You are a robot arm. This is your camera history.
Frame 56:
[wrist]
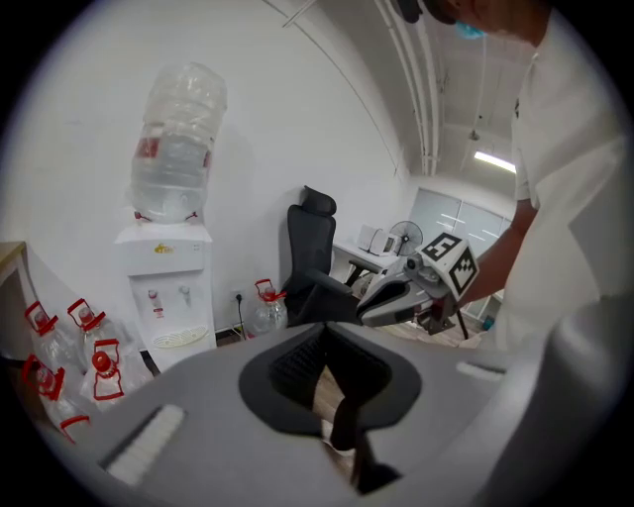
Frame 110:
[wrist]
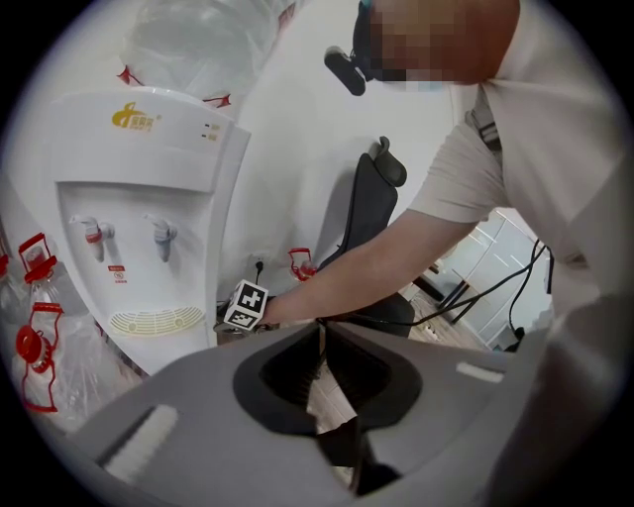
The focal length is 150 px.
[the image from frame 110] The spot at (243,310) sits 11.0 inches from the camera.
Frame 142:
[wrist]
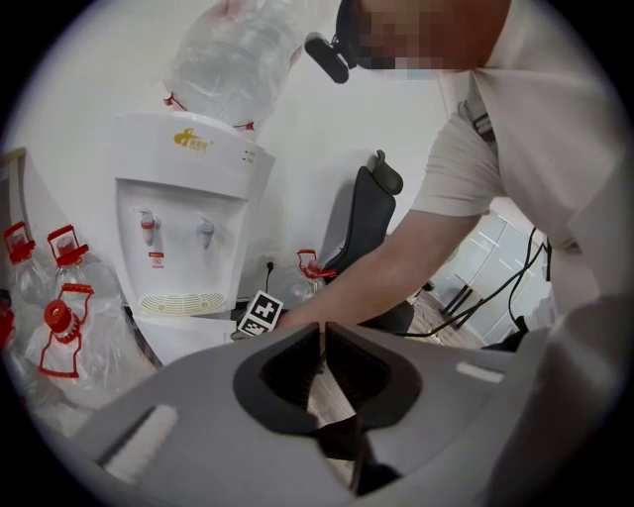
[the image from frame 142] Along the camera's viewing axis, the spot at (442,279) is 98.8 inches out.
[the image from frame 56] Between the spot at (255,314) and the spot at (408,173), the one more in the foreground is the spot at (255,314).
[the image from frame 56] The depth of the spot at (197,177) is 14.5 inches.
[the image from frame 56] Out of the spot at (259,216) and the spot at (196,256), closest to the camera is the spot at (196,256).
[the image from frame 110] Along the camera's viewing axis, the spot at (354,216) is 25.2 inches out.
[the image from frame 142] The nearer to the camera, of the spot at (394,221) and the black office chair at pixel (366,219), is the black office chair at pixel (366,219).
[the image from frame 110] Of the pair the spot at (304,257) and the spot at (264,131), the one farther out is the spot at (304,257).
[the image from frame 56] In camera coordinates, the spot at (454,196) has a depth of 107.3 inches.
